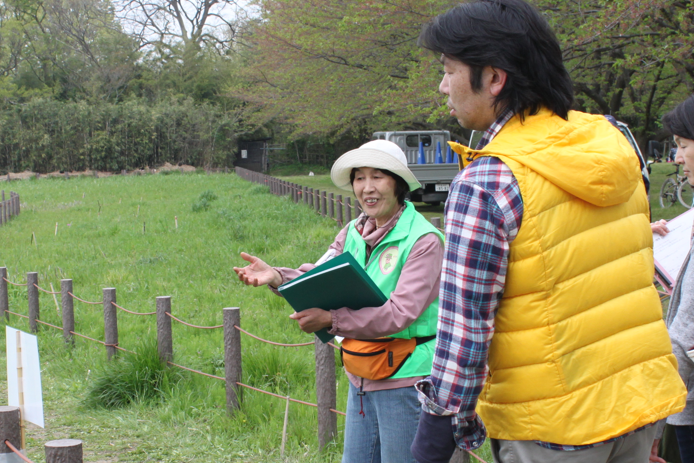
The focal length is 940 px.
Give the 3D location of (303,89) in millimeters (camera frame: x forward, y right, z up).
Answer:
(21884, -1018, 3252)

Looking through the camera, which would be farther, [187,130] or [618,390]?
[187,130]

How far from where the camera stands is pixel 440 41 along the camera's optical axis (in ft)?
6.92

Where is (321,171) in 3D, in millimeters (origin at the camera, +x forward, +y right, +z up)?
(48484, -1318, 3038)

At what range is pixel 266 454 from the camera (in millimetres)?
5405

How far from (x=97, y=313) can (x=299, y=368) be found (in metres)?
3.83

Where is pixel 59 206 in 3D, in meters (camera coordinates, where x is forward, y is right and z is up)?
(25.84, -7.99, 0.68)

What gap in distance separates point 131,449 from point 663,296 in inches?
132

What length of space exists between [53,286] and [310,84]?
10004mm

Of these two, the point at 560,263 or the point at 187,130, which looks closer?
the point at 560,263

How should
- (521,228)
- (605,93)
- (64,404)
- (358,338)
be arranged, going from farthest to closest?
(605,93) → (64,404) → (358,338) → (521,228)

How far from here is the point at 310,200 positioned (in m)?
21.8

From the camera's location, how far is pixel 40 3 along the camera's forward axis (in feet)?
172

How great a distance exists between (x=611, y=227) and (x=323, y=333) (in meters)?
1.39

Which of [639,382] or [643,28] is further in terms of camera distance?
[643,28]

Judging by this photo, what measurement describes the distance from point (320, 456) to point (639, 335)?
3333 mm

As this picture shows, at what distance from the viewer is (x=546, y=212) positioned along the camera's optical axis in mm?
1957

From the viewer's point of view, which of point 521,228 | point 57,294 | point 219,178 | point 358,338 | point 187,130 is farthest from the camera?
point 187,130

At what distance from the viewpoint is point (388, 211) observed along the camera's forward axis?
3209 millimetres

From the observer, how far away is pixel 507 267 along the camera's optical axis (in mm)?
1971

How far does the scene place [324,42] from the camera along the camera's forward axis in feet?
55.9

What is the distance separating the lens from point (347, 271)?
282 cm

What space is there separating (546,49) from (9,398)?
2526 millimetres
